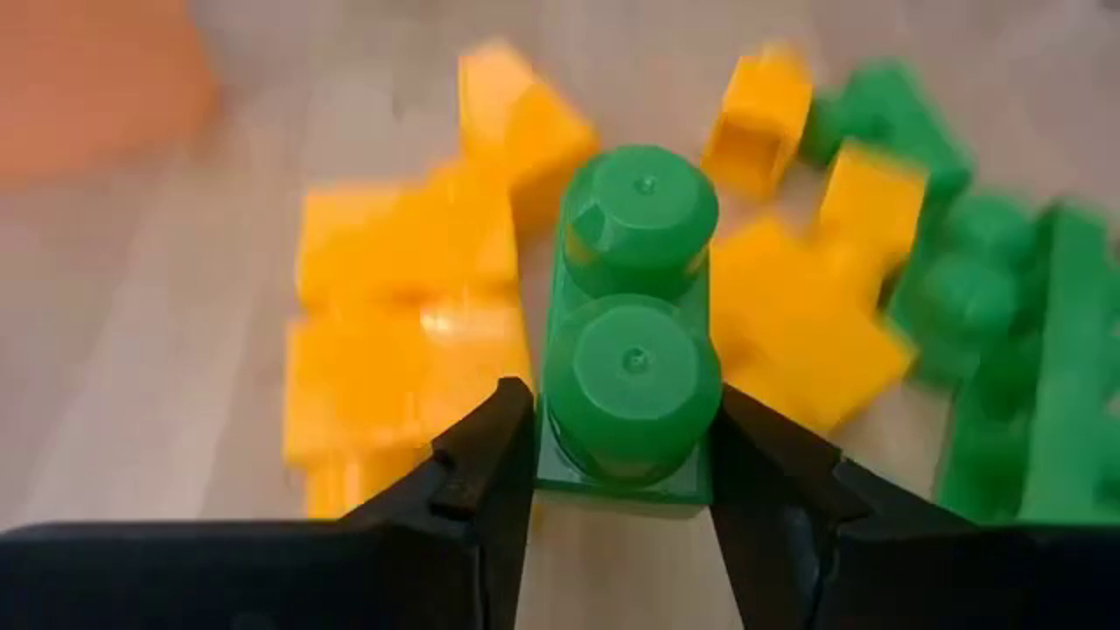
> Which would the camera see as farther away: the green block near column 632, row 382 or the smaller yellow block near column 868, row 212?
smaller yellow block
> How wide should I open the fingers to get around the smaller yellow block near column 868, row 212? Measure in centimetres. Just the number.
3.0
